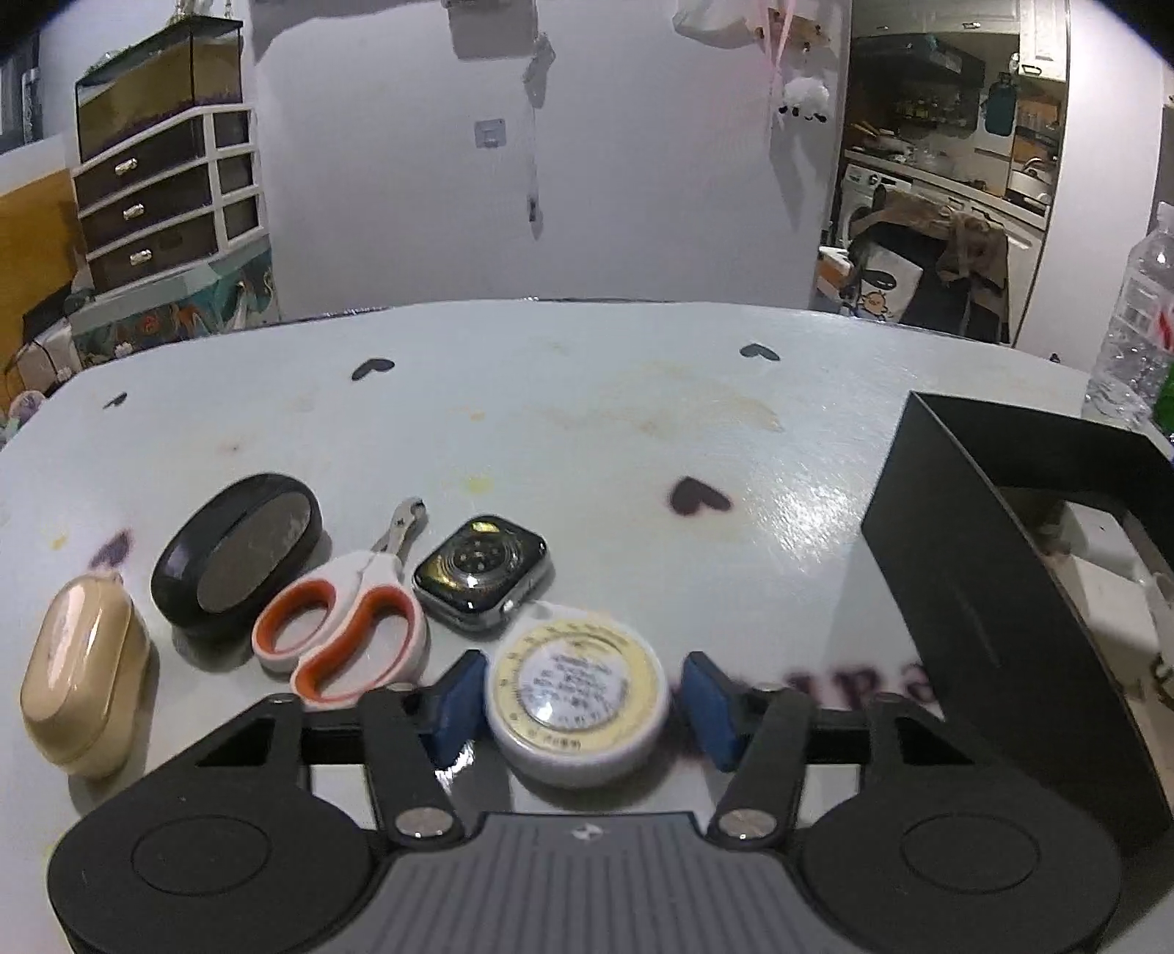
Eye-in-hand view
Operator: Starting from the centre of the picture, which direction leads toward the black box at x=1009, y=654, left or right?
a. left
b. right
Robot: b. right
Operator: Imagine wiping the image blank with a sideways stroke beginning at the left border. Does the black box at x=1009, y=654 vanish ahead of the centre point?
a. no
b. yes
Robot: a. no
